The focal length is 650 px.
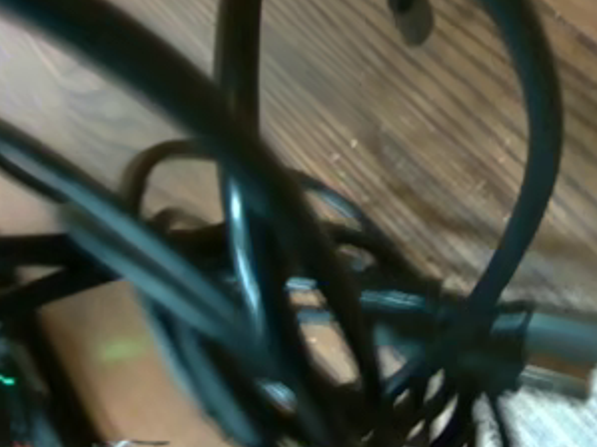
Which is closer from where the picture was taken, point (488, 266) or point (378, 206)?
point (488, 266)

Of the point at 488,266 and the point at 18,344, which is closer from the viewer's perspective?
the point at 488,266

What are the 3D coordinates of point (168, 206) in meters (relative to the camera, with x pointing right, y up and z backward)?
(-0.064, 0.008, -0.330)

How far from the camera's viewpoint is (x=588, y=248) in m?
0.17

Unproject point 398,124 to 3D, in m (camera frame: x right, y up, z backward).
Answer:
(0.033, 0.032, -0.212)

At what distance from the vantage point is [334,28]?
0.23 meters

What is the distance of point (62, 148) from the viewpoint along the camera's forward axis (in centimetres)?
42.5

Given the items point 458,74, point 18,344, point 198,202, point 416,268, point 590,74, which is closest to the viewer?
point 590,74

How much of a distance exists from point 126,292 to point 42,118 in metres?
0.14

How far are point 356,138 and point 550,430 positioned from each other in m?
0.11

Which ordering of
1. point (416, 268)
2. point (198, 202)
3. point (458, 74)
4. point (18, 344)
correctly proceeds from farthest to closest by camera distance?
point (18, 344), point (198, 202), point (416, 268), point (458, 74)

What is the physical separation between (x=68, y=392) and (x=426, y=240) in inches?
13.09

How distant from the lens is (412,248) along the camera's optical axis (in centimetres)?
21.3

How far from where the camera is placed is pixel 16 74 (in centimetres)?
47.3

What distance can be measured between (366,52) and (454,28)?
0.119 ft

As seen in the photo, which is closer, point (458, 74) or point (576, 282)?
point (576, 282)

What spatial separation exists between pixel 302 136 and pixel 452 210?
0.242 feet

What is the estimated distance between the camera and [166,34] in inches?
12.42

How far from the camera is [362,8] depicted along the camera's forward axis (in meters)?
0.22

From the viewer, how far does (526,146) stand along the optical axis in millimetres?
177

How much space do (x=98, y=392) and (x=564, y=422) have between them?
1.075 feet

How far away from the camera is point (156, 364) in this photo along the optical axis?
14.15 inches

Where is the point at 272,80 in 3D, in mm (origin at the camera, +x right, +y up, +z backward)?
(-9, 56, -259)
